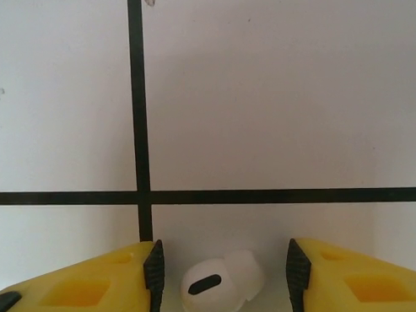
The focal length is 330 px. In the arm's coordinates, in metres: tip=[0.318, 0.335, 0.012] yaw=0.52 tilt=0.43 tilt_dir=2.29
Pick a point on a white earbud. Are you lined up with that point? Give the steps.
White earbud: pixel (220, 288)
Going straight down, the gripper lands at: (225, 257)
Error right in the picture ~ -0.001 m
Error up in the picture ~ -0.004 m
Picture right, in the arm's axes = (cos(yaw), sin(yaw)) = (cos(0.52), sin(0.52)) = (0.868, 0.497)
Picture up, in the arm's axes = (-sin(yaw), cos(yaw)) = (-0.497, 0.868)
Move = error right * picture right + error up * picture up = -0.001 * (0.868, 0.497) + (-0.004) * (-0.497, 0.868) = (0.001, -0.004) m
New position = tip + move = (0.318, 0.335) + (0.001, -0.004) = (0.319, 0.331) m
Length of the move = sqrt(0.001**2 + (-0.004)**2) = 0.004 m
Lined up (within 0.02 m)? 0.004 < 0.02, so yes
